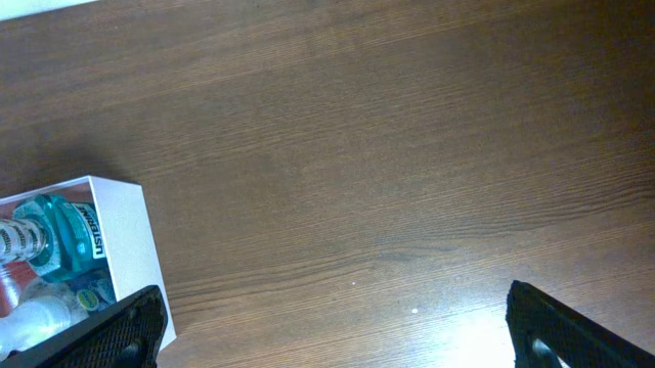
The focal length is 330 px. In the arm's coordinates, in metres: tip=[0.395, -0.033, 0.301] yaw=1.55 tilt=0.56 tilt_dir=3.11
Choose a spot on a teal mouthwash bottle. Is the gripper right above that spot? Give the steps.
Teal mouthwash bottle: pixel (51, 236)
Where the gripper would land: (322, 245)
Gap right in the picture ≈ -0.229 m
Gap up in the picture ≈ 0.012 m
Picture right, in the arm's axes = (cos(yaw), sin(yaw)) = (cos(1.55), sin(1.55)) = (0.021, 1.000)
Picture up, in the arm's axes = (-sin(yaw), cos(yaw)) = (-1.000, 0.021)
Move = gap right × picture right + gap up × picture up = -0.229 × (0.021, 1.000) + 0.012 × (-1.000, 0.021) = (-0.017, -0.229) m
New position = tip + move = (0.395, -0.033) + (-0.017, -0.229) = (0.378, -0.262) m
Length of the move = √((-0.017)² + (-0.229)²) = 0.230 m
Lined up (within 0.02 m)? 0.230 ≥ 0.02, so no
